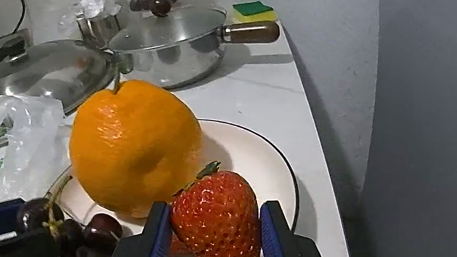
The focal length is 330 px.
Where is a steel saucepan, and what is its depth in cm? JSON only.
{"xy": [177, 49], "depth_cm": 36.9}
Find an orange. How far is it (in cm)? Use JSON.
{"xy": [136, 142], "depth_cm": 18.3}
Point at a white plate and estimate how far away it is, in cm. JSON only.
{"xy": [241, 149], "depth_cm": 25.0}
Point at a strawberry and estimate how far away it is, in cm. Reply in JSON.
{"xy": [215, 213], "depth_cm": 10.8}
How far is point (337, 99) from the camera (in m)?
0.756
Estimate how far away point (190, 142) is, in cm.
20.6
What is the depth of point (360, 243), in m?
0.648
